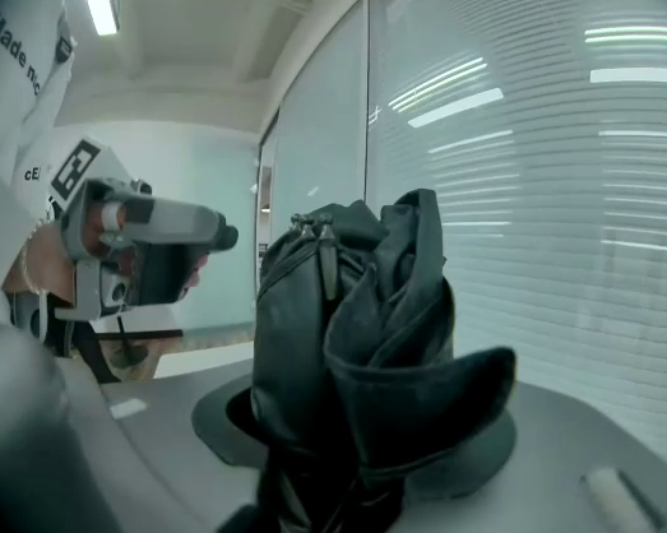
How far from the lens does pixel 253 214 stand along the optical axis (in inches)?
101.73

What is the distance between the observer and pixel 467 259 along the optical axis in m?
0.326

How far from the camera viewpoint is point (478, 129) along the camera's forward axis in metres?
0.272

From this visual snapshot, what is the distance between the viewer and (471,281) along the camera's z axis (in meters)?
0.321

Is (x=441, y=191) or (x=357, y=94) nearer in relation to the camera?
(x=441, y=191)

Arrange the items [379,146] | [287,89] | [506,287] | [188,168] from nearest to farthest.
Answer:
[506,287], [379,146], [287,89], [188,168]

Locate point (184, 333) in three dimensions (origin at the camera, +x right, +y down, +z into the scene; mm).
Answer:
(-2120, 936, 2336)

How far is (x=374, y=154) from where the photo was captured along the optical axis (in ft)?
1.743

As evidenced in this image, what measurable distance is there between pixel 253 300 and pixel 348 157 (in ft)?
8.445

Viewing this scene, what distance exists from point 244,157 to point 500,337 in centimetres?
309.2

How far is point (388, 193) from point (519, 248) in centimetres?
34.6

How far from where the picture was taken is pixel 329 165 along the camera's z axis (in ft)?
2.577

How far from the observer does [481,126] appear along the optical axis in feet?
0.875

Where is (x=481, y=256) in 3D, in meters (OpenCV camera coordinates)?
(0.278, -0.018, 0.303)

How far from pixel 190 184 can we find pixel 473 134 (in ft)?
9.771

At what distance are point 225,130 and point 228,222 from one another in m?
1.287

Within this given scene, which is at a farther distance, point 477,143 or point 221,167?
point 221,167

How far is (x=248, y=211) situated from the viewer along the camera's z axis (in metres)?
2.550

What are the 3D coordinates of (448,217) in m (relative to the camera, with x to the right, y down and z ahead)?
(0.239, -0.104, 0.355)

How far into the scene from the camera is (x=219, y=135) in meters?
2.169

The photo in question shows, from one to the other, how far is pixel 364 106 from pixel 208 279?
106.60 inches

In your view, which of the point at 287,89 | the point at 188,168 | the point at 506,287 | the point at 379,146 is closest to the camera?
the point at 506,287

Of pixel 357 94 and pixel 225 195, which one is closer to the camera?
pixel 357 94
